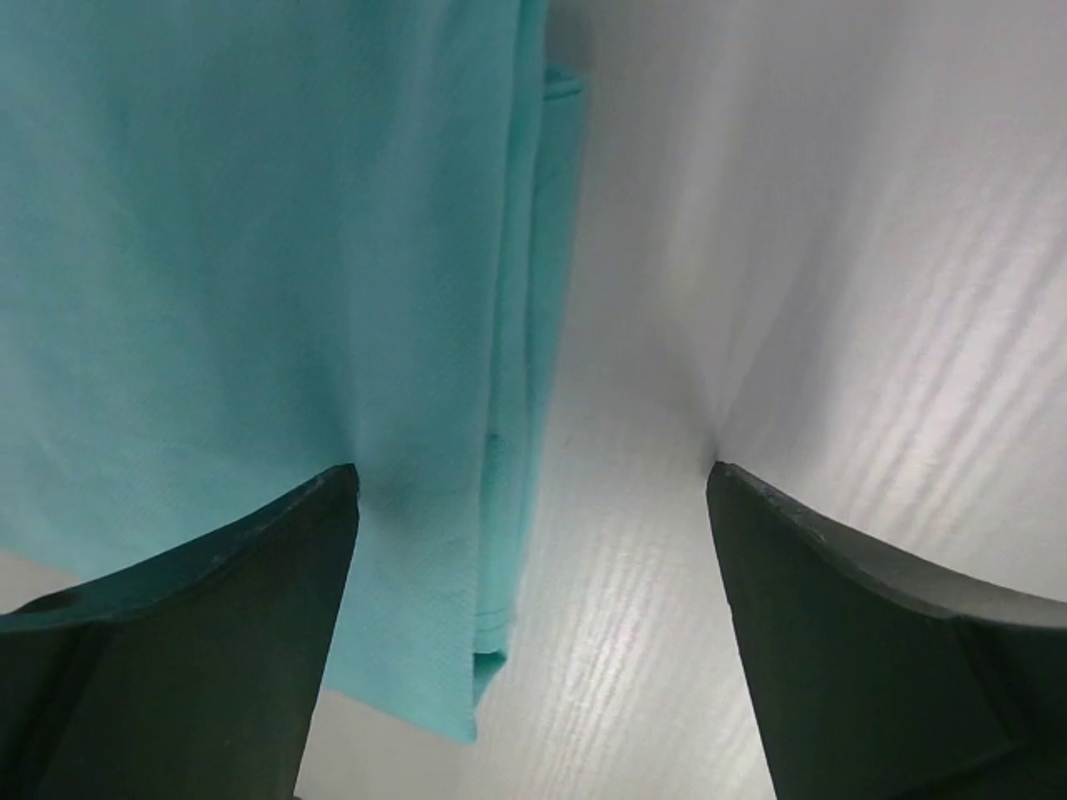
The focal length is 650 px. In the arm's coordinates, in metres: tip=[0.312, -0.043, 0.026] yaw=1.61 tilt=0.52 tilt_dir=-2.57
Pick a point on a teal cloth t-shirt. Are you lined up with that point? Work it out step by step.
Teal cloth t-shirt: pixel (287, 215)
Going straight down, the gripper lands at: (543, 449)
Error right in the picture ≈ -0.057 m
Error up in the picture ≈ 0.056 m
Picture right, in the arm's axes = (cos(yaw), sin(yaw)) = (cos(1.61), sin(1.61)) = (-0.039, 0.999)
Picture up, in the arm's axes = (-sin(yaw), cos(yaw)) = (-0.999, -0.039)
Move = error right · picture right + error up · picture up = -0.057 · (-0.039, 0.999) + 0.056 · (-0.999, -0.039) = (-0.054, -0.059) m
Target = tip + move = (0.312, -0.043) + (-0.054, -0.059) = (0.258, -0.102) m
Length of the move = √((-0.054)² + (-0.059)²) = 0.080 m
Lined up (within 0.02 m)? 0.080 ≥ 0.02, so no
